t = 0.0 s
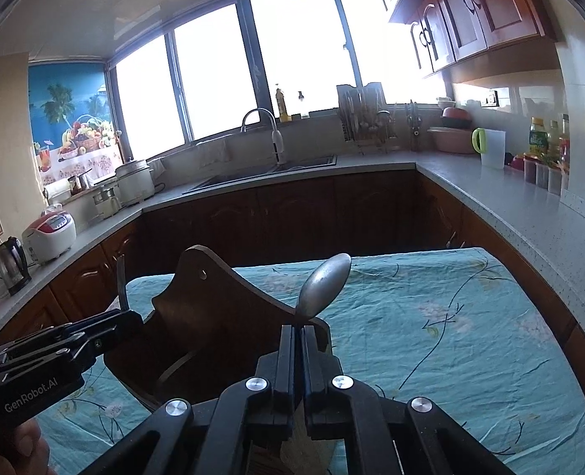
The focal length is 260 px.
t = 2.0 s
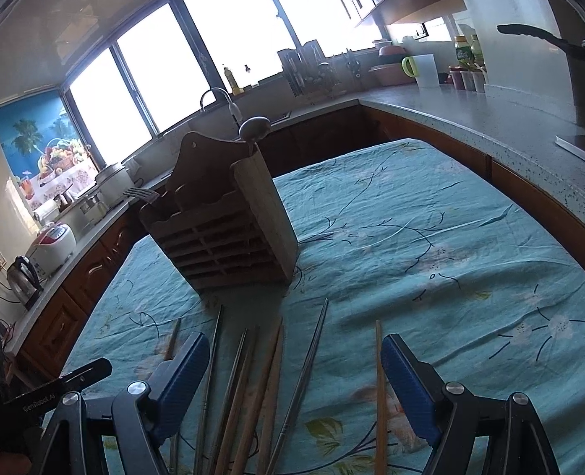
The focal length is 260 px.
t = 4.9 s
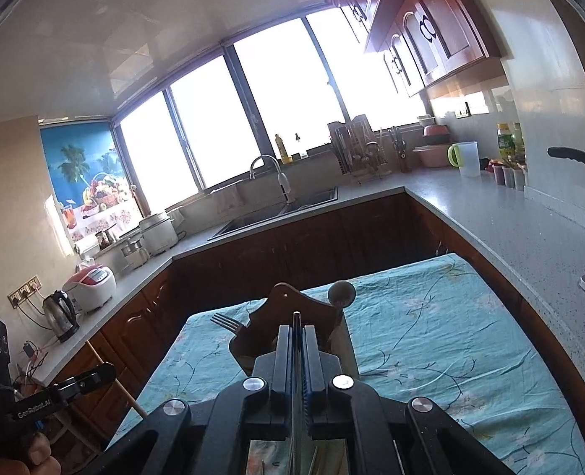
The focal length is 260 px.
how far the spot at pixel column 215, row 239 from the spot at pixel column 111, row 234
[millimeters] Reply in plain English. The real-world distance between the spot at pixel column 215, row 239 and the spot at pixel column 111, row 234 is approximately 966 mm.
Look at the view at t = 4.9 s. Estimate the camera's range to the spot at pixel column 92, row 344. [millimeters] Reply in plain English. The camera's distance to the spot at pixel column 92, row 344 comes out to 818 mm.
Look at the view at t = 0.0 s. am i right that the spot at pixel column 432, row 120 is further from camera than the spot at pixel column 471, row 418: Yes
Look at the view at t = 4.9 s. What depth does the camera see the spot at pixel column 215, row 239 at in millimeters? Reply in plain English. The spot at pixel column 215, row 239 appears at a camera distance of 1500 mm.
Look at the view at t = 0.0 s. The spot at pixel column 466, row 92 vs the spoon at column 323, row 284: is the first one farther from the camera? Yes
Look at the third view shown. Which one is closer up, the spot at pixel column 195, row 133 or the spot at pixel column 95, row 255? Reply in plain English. In the depth comparison of the spot at pixel column 195, row 133 and the spot at pixel column 95, row 255, the closer one is the spot at pixel column 95, row 255.
